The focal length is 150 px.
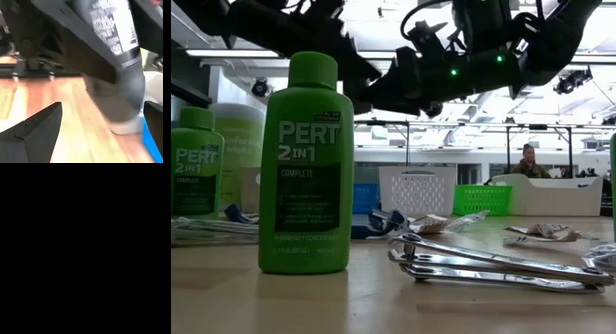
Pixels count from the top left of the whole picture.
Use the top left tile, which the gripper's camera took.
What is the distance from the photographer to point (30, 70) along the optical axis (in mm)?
485

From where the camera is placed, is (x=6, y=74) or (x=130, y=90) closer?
(x=130, y=90)

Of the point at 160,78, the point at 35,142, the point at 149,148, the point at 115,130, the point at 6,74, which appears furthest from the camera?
the point at 6,74

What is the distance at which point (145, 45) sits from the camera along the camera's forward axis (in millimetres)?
103

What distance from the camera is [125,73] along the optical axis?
0.295 ft

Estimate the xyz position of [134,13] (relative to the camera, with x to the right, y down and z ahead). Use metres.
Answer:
(0.037, -0.048, 0.100)

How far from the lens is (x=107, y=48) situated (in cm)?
7.2

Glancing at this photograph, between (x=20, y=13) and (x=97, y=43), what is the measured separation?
0.168 ft

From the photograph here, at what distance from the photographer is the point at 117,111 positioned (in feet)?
0.358

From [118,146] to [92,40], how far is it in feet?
0.870

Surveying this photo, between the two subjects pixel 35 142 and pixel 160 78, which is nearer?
pixel 35 142

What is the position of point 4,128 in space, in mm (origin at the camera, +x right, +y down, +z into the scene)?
(-148, 91, 292)

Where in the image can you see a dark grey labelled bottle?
(112, 32)

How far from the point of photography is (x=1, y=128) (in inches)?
11.47

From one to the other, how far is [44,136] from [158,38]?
90 mm

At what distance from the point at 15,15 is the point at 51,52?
0.030m

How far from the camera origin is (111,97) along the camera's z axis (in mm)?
100

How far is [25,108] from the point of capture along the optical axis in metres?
0.358
